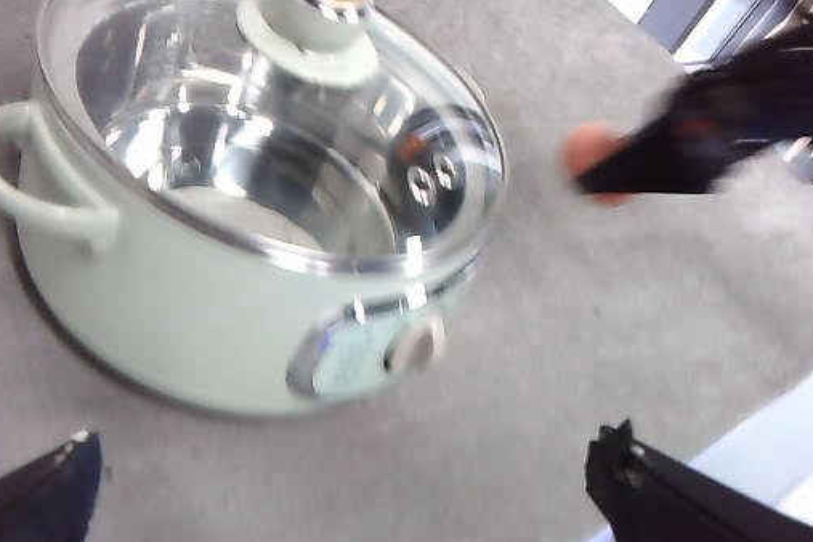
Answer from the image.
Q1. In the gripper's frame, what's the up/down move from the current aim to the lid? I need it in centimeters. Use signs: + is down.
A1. -0.3

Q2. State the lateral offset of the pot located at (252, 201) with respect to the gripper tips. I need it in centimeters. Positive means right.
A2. -6.3

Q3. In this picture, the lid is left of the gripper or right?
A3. left

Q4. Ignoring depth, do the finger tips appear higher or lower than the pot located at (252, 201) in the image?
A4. lower

